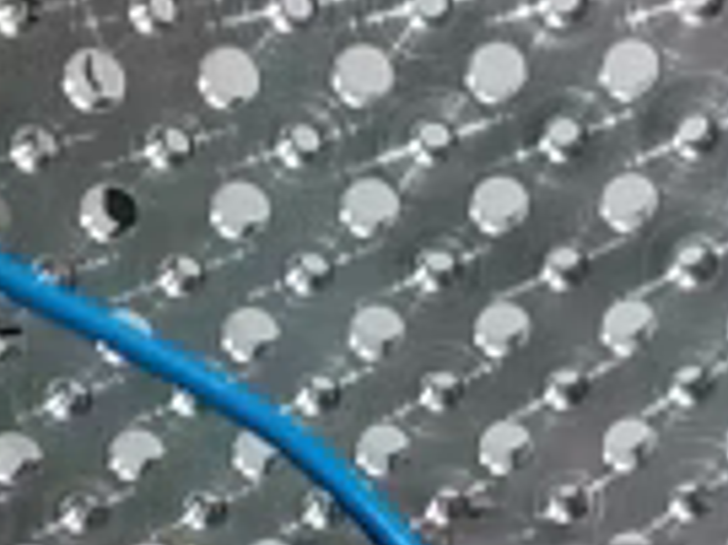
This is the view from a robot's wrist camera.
Give me the range from the camera to the spot at pixel (380,83). The distance between the camera and the spot at pixel (380,83) comes out to 25 centimetres.
What is the depth value of the spot at pixel (299,132)? The camera sees the spot at pixel (299,132) at a depth of 25 centimetres.
please estimate depth for the spot at pixel (35,18) The estimated depth of the spot at pixel (35,18) from the camera is 25 centimetres.
How far do you reckon the spot at pixel (299,132) is from the spot at pixel (396,331)? The direct distance between the spot at pixel (299,132) and the spot at pixel (396,331) works out to 3 centimetres.
